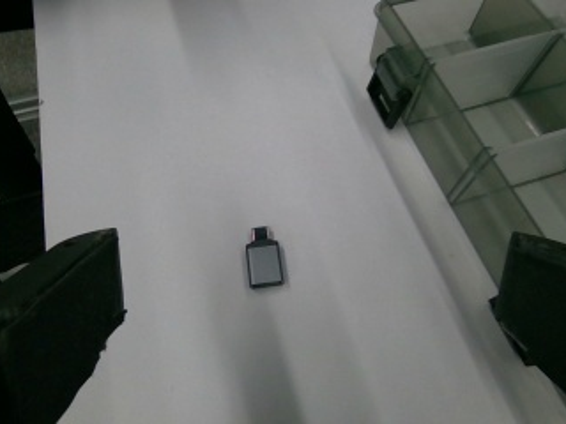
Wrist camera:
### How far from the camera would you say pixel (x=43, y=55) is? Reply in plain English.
Pixel (x=43, y=55) sits about 227 mm away.

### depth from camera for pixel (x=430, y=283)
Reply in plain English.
Around 167 mm.

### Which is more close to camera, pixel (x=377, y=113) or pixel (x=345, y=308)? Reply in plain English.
Going with pixel (x=345, y=308).

